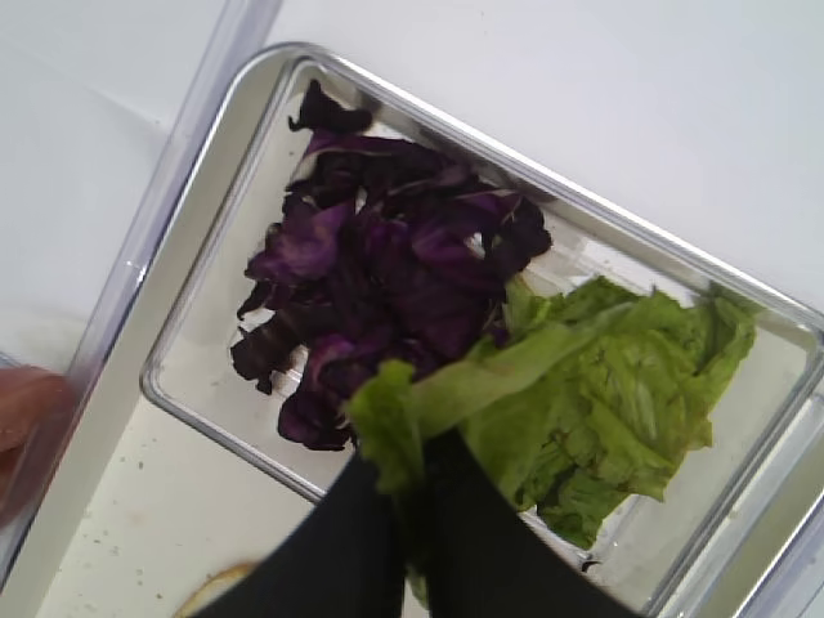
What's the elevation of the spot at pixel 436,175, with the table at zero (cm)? 1.9
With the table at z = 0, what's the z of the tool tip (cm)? 13.6
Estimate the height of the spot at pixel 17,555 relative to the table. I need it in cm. 2.1
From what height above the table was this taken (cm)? 25.0
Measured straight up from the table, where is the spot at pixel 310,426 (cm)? 3.3
